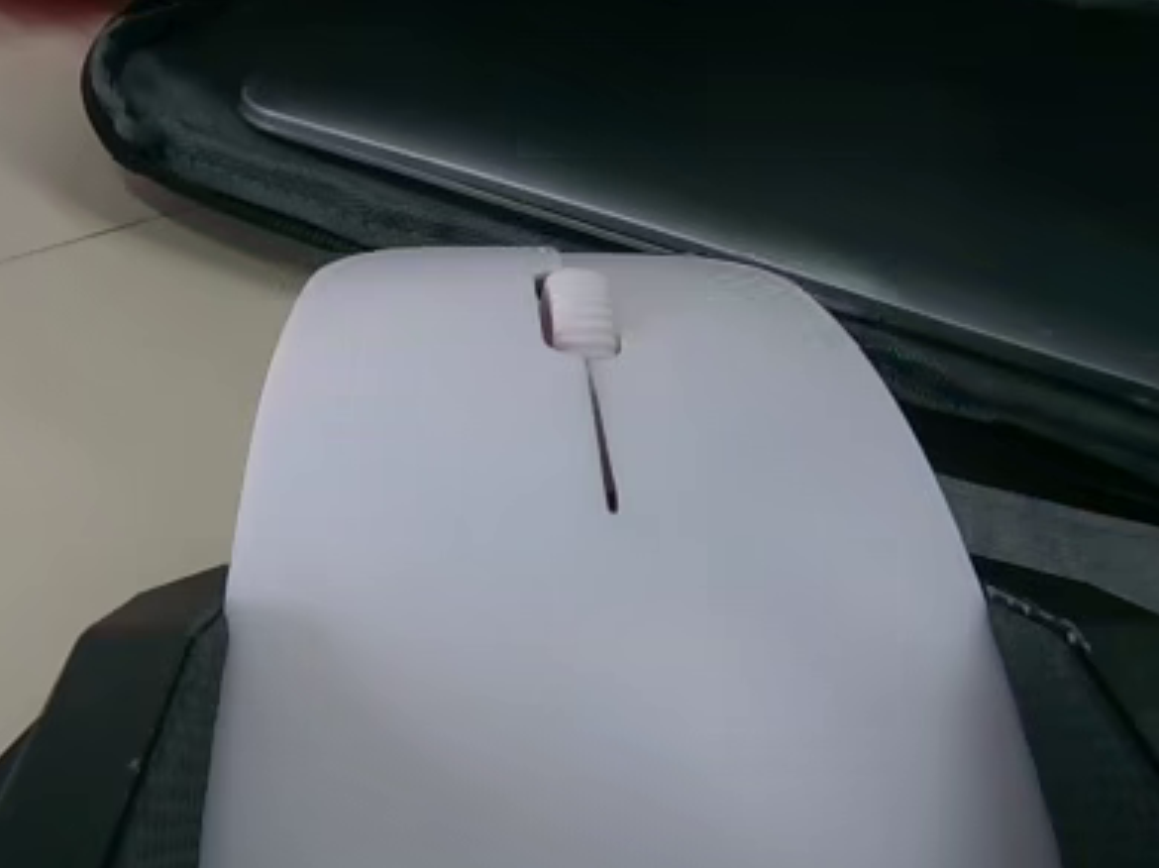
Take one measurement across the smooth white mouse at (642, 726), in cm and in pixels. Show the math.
True span ≈ 5.4 cm
Edges: (218, 726), (1017, 726)
Span in pixels = 1017 - 218 = 799 px
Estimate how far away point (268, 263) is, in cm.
23.2
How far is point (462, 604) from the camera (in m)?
0.08
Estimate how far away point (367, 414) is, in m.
0.10
